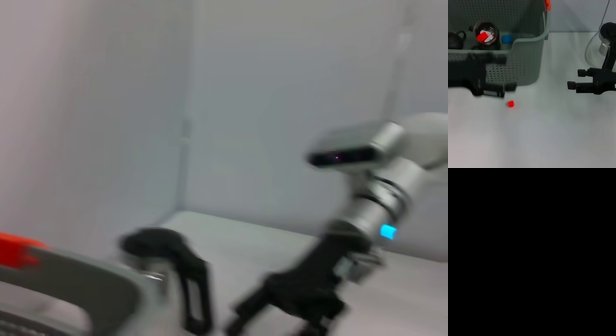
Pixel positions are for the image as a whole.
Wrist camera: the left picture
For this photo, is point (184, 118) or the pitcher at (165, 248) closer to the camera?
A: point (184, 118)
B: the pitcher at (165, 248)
B
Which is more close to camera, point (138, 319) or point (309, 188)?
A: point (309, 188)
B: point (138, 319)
B
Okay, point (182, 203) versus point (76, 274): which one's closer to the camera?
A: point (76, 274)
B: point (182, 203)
A
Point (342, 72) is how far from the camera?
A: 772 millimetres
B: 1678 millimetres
A
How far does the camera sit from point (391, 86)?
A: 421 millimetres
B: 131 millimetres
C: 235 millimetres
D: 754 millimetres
D
